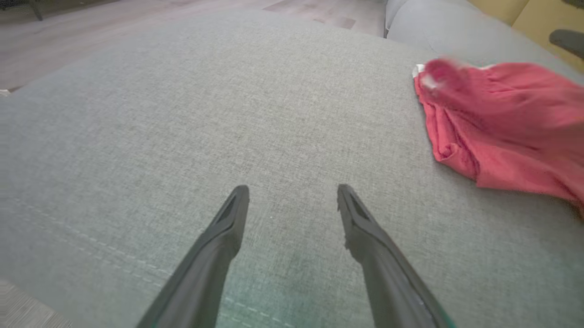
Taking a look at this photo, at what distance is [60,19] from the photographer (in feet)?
3.620

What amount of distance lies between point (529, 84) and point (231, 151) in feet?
0.846

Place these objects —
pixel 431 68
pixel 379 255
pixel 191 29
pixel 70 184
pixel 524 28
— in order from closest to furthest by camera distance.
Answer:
pixel 379 255 < pixel 70 184 < pixel 431 68 < pixel 191 29 < pixel 524 28

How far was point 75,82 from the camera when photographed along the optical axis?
18.1 cm

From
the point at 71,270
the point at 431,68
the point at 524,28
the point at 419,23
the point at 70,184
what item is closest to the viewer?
the point at 71,270

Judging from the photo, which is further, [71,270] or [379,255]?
[71,270]

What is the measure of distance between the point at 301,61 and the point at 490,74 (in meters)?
0.182

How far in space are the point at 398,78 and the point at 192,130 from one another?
212mm

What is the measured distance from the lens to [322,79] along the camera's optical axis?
0.700ft

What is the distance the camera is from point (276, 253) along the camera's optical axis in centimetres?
11.7

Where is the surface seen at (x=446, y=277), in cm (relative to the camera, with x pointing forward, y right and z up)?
(11.7, 8.3, -5.6)

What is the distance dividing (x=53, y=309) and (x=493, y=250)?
0.238 meters

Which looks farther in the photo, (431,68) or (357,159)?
(431,68)

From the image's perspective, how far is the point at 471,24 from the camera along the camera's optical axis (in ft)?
2.302

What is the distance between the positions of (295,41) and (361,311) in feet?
0.936

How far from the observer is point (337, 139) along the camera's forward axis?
0.165 metres

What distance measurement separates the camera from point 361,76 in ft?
0.746

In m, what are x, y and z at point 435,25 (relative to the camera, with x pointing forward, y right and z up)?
(0.666, 0.443, 0.461)

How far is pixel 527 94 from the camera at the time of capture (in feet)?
0.449

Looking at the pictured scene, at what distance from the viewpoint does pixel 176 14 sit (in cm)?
137.3

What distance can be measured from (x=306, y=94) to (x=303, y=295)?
0.156 m

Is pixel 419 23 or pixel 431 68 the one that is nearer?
pixel 431 68

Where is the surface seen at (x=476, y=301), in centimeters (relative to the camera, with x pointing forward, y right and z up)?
(11.1, 9.6, -6.7)
